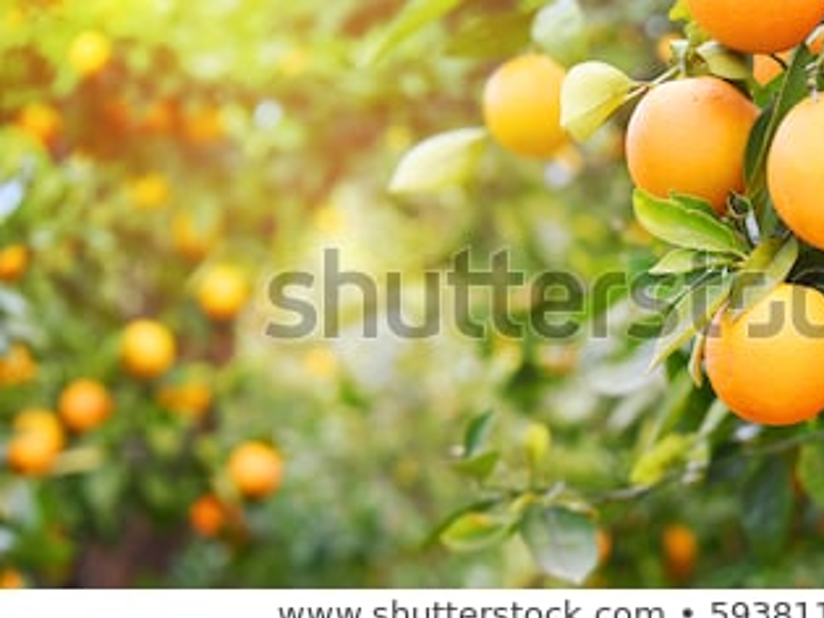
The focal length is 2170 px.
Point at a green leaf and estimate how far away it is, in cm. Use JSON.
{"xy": [772, 121], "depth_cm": 99.5}
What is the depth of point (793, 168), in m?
0.966
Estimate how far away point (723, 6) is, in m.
0.994
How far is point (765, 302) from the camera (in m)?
1.004
